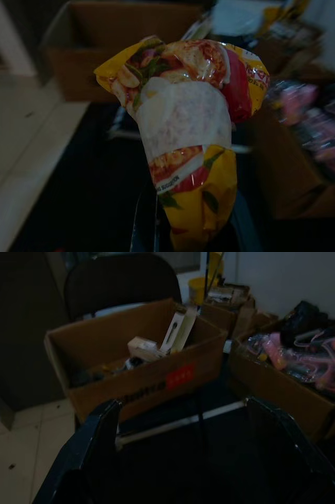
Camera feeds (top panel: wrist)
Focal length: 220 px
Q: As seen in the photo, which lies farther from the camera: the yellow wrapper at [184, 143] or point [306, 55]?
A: Point [306, 55]
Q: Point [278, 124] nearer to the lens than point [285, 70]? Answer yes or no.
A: Yes
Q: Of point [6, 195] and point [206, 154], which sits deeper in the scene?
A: Point [6, 195]
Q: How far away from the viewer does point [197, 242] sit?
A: 2.5 in
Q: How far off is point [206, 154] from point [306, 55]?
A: 48.1 in
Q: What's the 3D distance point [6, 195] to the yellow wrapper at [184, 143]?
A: 41.0 in
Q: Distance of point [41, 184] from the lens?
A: 34.3 in
